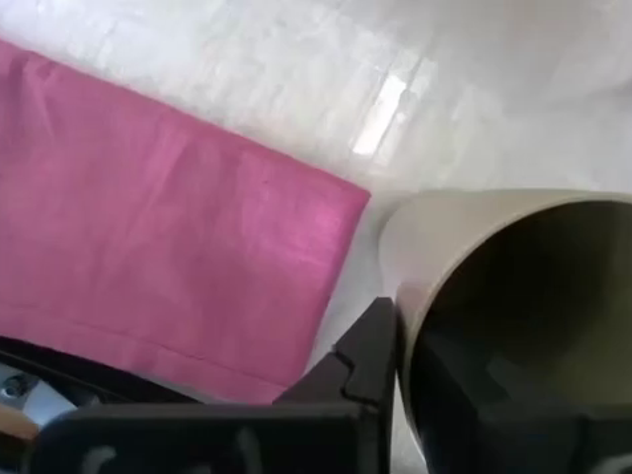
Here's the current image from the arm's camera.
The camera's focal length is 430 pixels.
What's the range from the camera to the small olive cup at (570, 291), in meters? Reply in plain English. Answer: The small olive cup at (570, 291) is at a depth of 0.135 meters.
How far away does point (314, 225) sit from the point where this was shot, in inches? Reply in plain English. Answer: The estimated depth of point (314, 225) from the camera is 7.8 inches.
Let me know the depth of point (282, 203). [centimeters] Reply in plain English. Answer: The camera sees point (282, 203) at a depth of 19.7 centimeters.
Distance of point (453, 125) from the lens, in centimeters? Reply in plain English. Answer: The range from the camera to point (453, 125) is 20.9 centimeters.
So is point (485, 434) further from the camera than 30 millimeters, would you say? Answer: Yes
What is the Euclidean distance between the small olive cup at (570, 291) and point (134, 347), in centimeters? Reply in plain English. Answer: Measured point to point, the small olive cup at (570, 291) and point (134, 347) are 18.4 centimeters apart.
